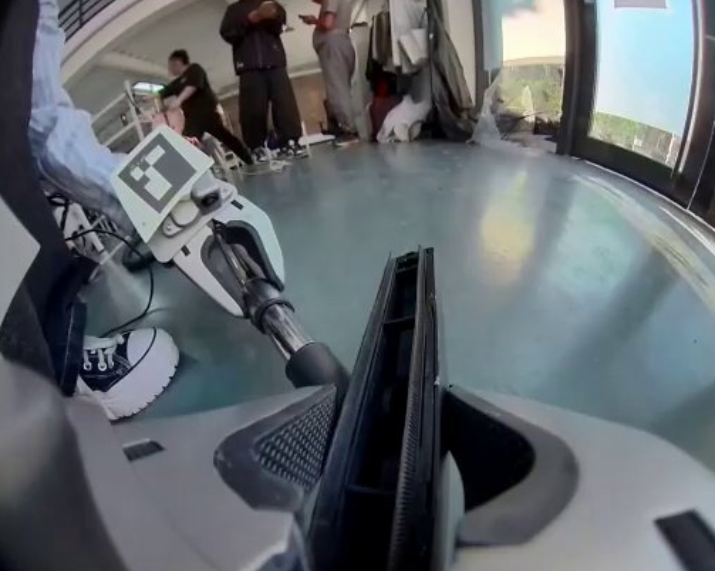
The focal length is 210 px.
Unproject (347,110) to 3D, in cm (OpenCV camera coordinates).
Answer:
(-15.1, -165.3, 169.1)

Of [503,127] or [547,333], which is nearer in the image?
[547,333]

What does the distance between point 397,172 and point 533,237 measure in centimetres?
55.7

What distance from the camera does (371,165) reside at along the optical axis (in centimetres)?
86.9

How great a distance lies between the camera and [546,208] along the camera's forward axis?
366mm

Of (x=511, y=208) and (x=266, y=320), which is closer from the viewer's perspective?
(x=266, y=320)

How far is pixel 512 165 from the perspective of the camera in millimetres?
657

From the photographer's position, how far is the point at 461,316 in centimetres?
22.1

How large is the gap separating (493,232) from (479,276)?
136 millimetres

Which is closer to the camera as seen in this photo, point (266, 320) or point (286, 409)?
point (286, 409)

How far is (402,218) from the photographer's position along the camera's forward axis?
423mm

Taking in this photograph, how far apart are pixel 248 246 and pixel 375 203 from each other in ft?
1.142

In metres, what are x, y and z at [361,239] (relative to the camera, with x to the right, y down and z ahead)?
(0.007, -0.085, 0.387)

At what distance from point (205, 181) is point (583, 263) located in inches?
20.14

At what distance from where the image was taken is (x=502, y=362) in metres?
0.170

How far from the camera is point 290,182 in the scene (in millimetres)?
875

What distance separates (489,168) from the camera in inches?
25.35

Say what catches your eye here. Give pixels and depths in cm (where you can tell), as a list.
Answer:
- nozzle (395, 397)
- wand (270, 320): 19.6 cm
